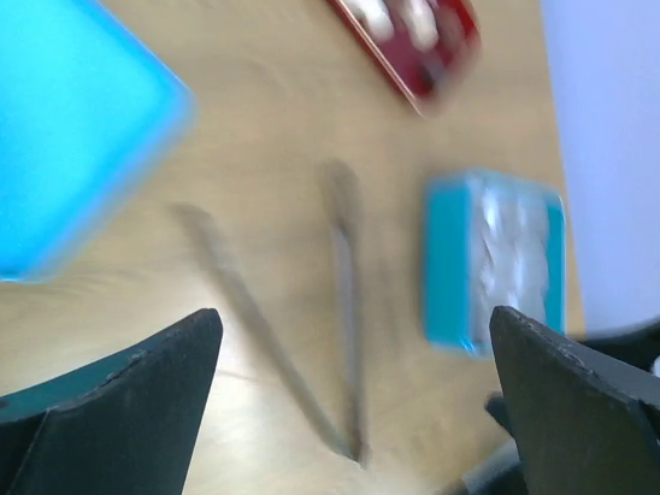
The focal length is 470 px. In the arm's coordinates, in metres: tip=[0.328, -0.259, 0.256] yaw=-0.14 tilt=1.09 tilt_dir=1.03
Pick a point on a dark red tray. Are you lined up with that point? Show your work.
Dark red tray: pixel (405, 65)
Spot straight below the gripper: (156, 308)
Gap right in the picture ≈ 0.245 m
Gap up in the picture ≈ 0.259 m
Picture right, in the arm's axes = (cos(yaw), sin(yaw)) = (cos(-0.14), sin(-0.14)) = (0.990, -0.140)
Picture up, in the arm's axes = (-sin(yaw), cos(yaw)) = (0.140, 0.990)
Move = gap right × picture right + gap up × picture up = 0.245 × (0.990, -0.140) + 0.259 × (0.140, 0.990) = (0.279, 0.222) m
Goal = tip + move = (0.328, -0.259) + (0.279, 0.222) = (0.607, -0.037) m
Distance to move = √(0.279² + 0.222²) = 0.357 m
Lined up (within 0.02 m)? 0.357 ≥ 0.02, so no
